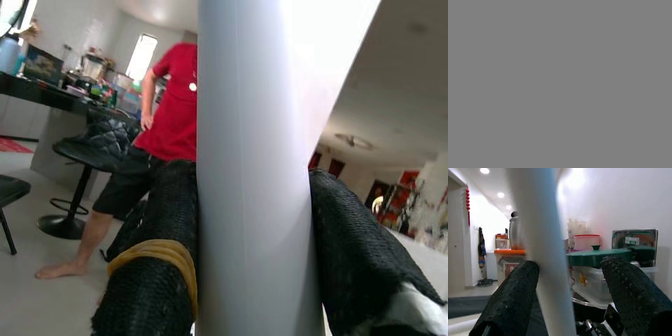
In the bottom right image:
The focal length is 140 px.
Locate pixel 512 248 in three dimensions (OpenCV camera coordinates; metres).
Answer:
(-0.344, -0.024, 1.021)

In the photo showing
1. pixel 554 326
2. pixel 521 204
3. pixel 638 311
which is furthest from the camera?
pixel 554 326

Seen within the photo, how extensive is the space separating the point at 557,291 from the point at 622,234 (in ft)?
2.73

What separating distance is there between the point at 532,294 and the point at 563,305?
0.05 metres

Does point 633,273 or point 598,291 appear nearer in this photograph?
point 633,273

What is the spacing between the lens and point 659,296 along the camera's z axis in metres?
0.06

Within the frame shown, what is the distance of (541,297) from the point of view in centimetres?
11.0

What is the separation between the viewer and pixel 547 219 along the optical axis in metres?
0.09

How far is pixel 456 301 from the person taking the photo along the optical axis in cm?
82.5

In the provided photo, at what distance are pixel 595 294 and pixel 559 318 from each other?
0.57 meters

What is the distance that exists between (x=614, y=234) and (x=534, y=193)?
2.948 feet

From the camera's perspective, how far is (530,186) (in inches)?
3.18

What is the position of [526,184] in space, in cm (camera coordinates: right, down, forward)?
(-1.9, -3.8, 8.0)

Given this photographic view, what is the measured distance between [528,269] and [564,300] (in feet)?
0.16

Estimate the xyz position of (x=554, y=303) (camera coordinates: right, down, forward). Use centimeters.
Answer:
(-0.5, 4.1, 11.2)

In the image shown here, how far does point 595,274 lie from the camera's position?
2.100 feet

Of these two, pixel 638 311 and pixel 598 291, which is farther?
pixel 598 291

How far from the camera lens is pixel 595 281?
65.2cm

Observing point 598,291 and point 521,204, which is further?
point 598,291

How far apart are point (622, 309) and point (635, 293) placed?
1.4 cm

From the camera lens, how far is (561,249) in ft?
0.33

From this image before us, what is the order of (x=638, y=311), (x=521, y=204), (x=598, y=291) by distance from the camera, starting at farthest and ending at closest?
(x=598, y=291)
(x=521, y=204)
(x=638, y=311)

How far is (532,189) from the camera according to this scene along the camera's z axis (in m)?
0.08
